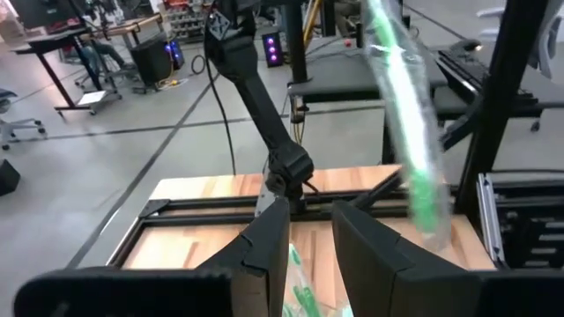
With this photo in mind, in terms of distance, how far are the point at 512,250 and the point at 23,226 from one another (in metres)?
2.90

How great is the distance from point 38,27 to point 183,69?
78.08 inches

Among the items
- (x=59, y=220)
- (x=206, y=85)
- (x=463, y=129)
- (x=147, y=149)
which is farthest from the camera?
(x=206, y=85)

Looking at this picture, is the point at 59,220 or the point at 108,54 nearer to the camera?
the point at 59,220

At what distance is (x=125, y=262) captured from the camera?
613 mm

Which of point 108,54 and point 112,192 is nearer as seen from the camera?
point 112,192

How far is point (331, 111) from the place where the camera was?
2911mm

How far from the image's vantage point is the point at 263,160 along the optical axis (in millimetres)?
2406

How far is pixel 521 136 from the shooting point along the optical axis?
2113mm

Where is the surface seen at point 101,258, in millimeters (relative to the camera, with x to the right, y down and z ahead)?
(-1143, 610, 1768)

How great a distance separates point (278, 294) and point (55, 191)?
3.08 metres

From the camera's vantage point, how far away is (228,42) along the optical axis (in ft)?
1.56

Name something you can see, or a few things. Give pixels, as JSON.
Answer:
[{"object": "blurred wrapped toothbrush", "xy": [410, 132]}]

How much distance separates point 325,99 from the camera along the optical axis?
34.78 inches

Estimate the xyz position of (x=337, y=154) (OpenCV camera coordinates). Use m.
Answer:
(0.421, -0.052, 2.295)

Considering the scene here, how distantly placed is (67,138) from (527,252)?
13.429ft

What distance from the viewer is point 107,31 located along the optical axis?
3.81m

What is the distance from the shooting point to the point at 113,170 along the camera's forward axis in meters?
2.60
